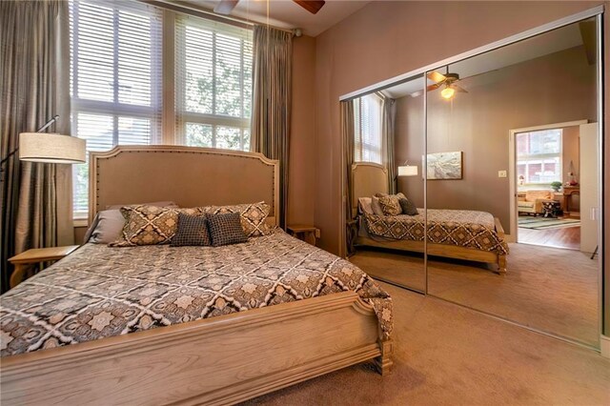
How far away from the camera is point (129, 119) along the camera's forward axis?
3246mm

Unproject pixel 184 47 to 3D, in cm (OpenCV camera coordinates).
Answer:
(-152, -196, 347)

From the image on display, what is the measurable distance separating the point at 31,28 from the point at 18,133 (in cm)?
107

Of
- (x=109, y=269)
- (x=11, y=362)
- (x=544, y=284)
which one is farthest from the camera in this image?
(x=544, y=284)

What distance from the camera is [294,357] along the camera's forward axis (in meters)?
1.48

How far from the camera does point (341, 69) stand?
12.6 ft

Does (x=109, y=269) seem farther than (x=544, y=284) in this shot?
No

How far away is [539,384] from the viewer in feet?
5.03

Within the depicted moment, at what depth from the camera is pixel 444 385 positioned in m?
1.53

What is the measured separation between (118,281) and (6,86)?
268 centimetres

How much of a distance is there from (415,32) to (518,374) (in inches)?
121

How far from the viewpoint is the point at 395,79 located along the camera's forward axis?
10.2 feet

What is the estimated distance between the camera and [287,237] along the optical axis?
285cm

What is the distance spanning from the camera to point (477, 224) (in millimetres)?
3102

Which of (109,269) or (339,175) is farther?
(339,175)

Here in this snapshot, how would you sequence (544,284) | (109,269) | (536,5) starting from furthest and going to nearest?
(544,284)
(536,5)
(109,269)

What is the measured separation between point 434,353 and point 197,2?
436 cm

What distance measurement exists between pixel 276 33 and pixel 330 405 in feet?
14.1

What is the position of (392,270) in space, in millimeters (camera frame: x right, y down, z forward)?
(1117, 861, 3535)

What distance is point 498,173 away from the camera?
9.48ft

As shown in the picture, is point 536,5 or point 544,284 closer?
point 536,5

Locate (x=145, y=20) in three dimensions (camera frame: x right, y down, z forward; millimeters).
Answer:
(-1904, -2177, 3291)

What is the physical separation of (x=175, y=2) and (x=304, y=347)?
4.02m
